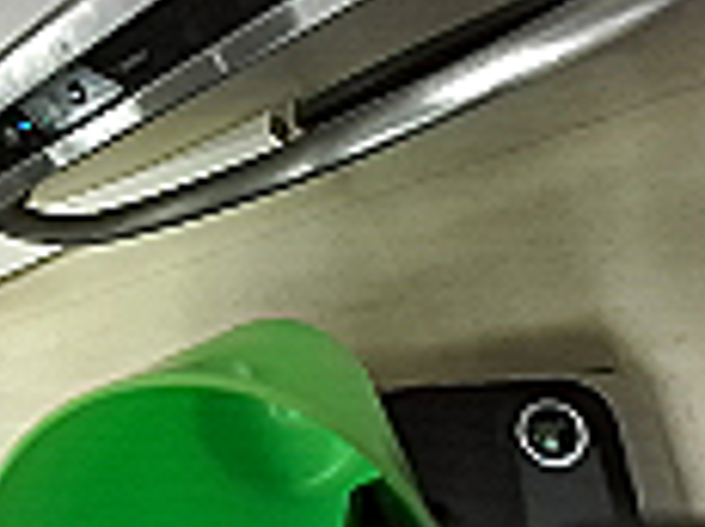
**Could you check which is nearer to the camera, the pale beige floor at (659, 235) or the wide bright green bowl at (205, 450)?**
the wide bright green bowl

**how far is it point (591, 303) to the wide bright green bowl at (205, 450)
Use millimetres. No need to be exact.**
roughly 721 millimeters

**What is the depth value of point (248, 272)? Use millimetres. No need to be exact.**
roughly 1103 millimeters

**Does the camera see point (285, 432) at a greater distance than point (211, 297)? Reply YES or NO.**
NO

